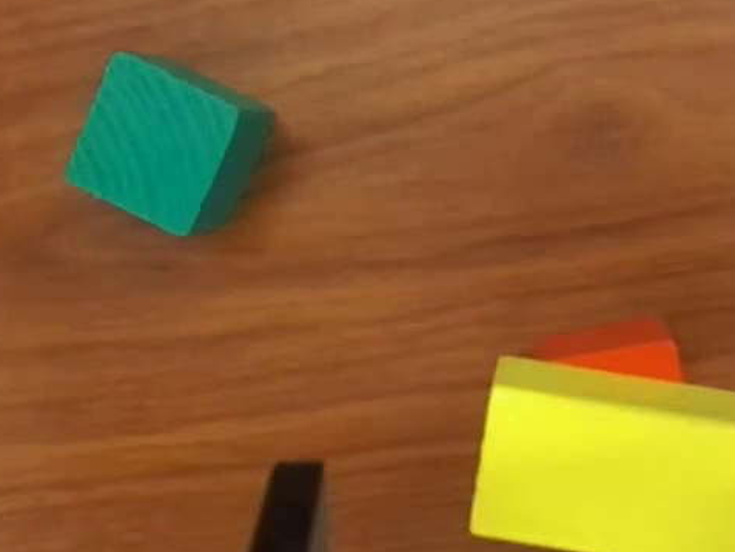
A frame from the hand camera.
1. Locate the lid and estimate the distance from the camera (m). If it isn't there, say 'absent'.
absent
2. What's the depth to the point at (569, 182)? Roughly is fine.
about 0.26 meters
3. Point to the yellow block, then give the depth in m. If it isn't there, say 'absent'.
(651, 472), 0.20 meters
